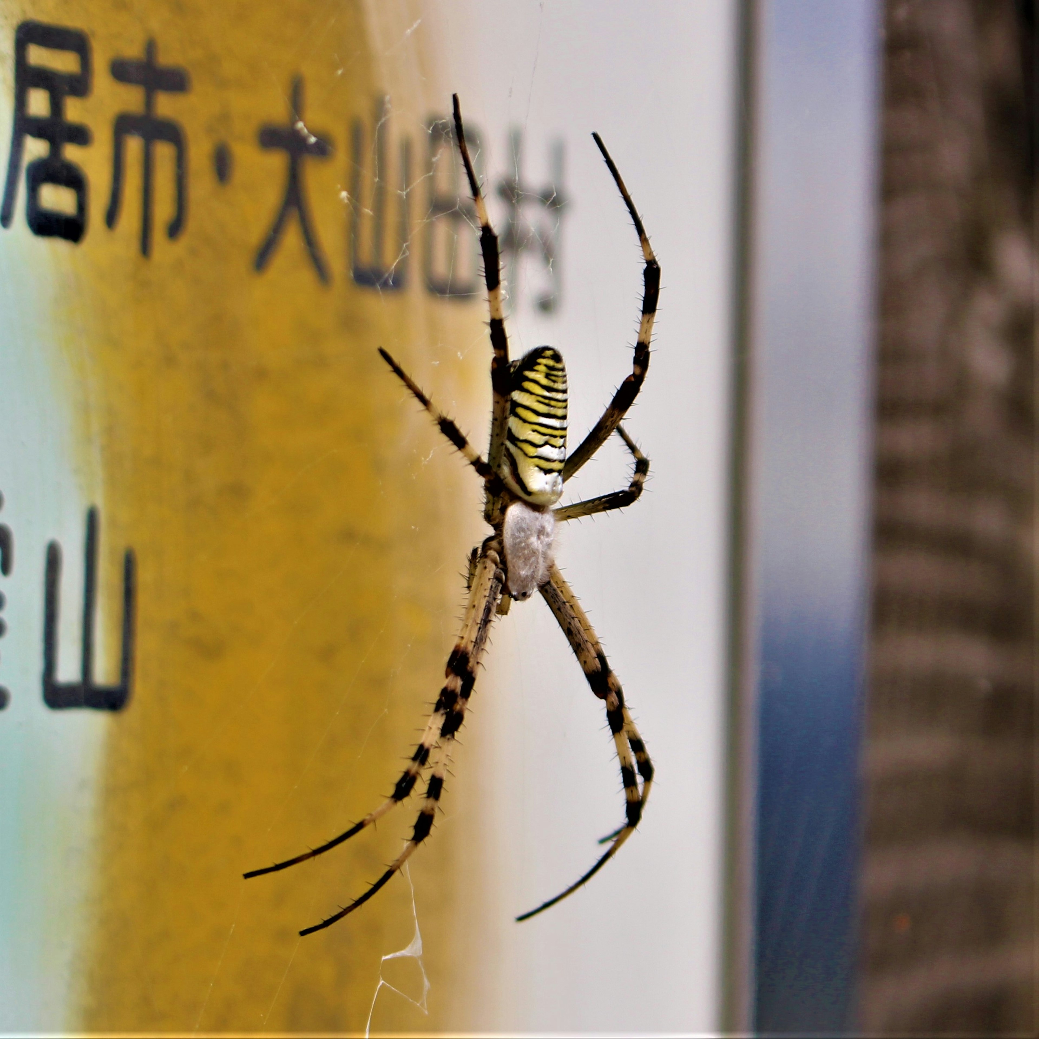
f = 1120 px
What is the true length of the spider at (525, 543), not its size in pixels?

At full length, the spider at (525, 543) measures close to 7.0 cm.

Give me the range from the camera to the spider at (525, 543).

From the viewpoint of this photo, the spider at (525, 543) is 10.2 cm away.

